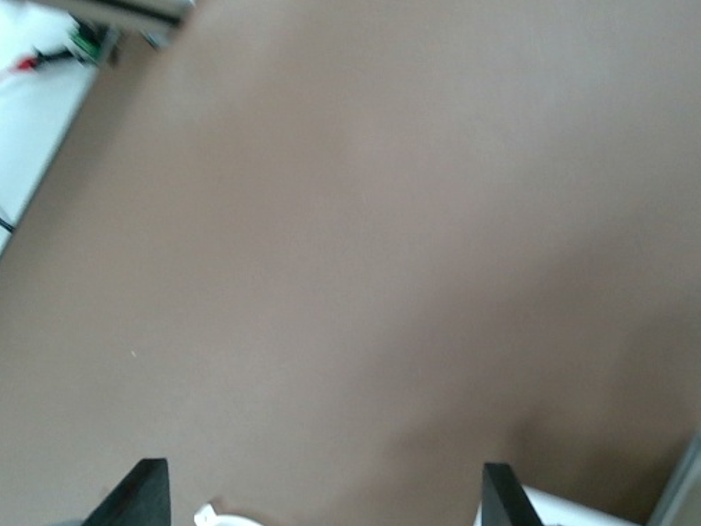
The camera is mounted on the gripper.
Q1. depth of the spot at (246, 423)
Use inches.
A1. Approximately 22.4 inches

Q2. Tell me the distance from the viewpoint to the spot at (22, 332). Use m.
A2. Approximately 0.642 meters

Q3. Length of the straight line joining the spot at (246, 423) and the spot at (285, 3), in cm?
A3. Approximately 40.8 centimeters

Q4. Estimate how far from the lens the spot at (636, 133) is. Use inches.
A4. Approximately 15.3 inches

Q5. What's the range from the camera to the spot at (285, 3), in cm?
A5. Approximately 45.2 centimeters

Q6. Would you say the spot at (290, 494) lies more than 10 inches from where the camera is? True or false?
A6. True

